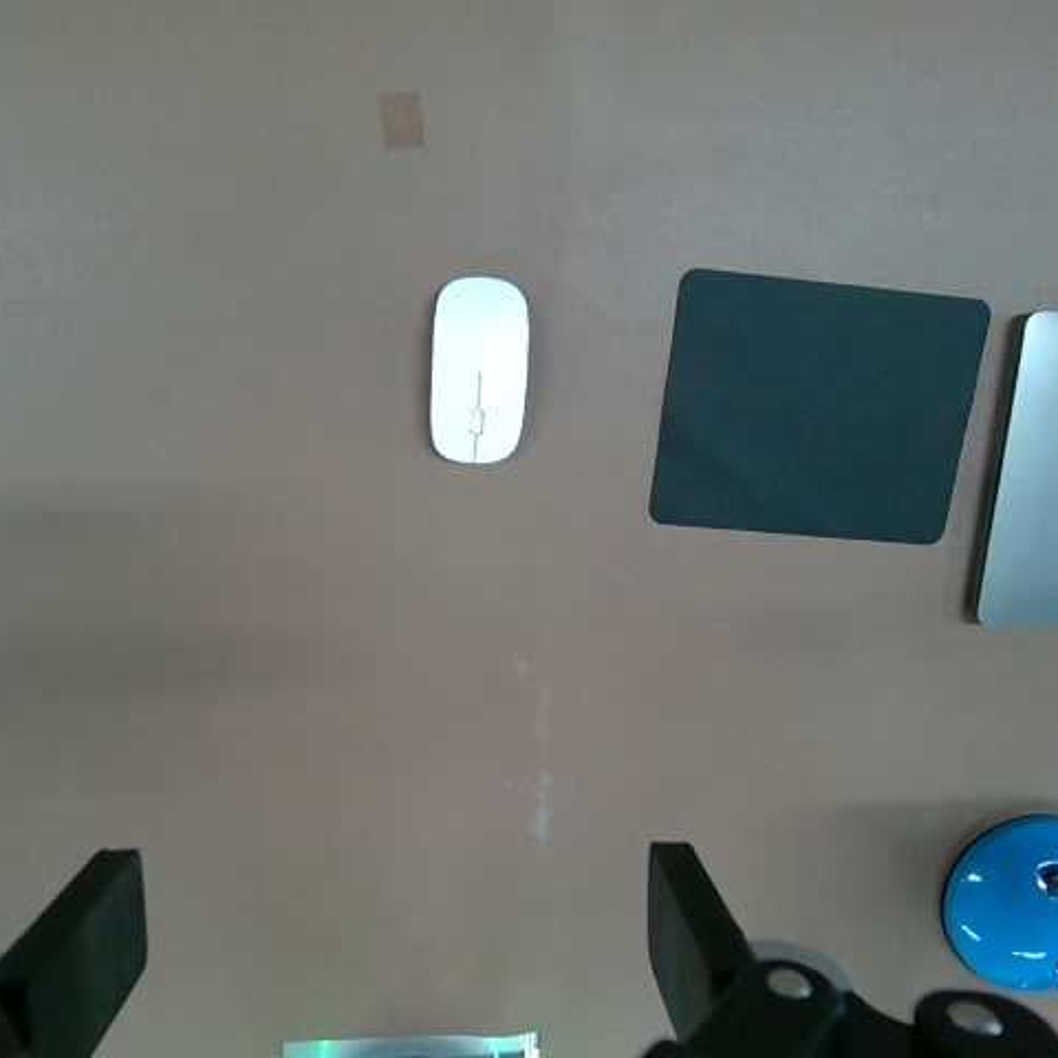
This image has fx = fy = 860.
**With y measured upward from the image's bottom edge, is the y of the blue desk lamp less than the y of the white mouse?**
yes

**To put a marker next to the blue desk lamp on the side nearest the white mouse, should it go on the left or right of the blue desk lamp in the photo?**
left

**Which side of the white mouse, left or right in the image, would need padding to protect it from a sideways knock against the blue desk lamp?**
right

